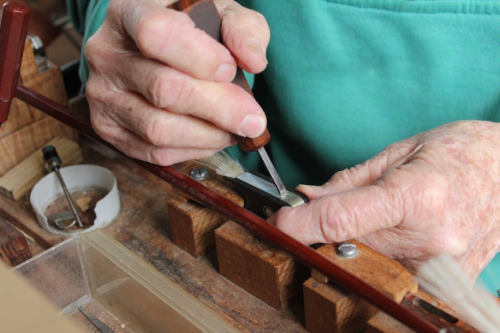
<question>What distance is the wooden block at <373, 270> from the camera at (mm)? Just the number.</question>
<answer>428</answer>
